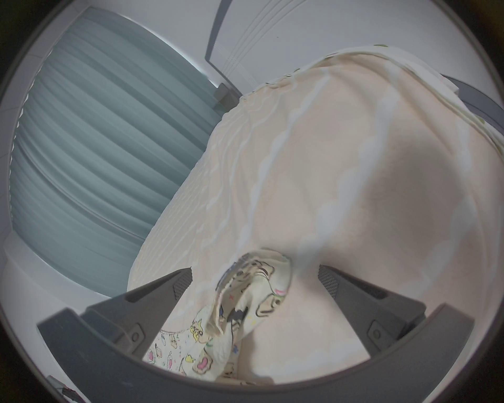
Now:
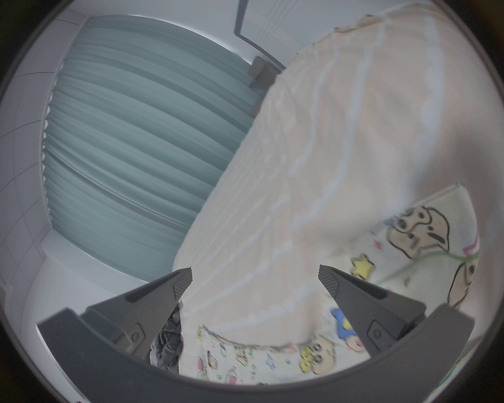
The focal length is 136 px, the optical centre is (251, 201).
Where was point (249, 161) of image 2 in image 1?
[195, 186]
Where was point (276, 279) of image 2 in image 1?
[191, 283]
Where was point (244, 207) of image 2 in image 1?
[184, 227]
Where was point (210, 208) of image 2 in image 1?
[162, 223]
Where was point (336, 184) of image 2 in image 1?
[224, 223]
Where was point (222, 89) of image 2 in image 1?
[187, 108]
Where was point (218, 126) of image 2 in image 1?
[178, 142]
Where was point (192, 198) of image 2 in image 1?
[148, 211]
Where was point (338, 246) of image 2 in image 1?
[217, 264]
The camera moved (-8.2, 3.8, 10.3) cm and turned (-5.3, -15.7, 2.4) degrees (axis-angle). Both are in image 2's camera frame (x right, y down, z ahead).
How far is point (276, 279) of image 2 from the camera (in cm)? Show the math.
Match in image 1: (191, 283)
Lens distortion: too large to triangulate
Depth by eye ≈ 18.2 cm
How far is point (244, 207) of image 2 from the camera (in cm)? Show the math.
Match in image 1: (184, 227)
Lens distortion: too large to triangulate
Depth by eye ≈ 39.0 cm
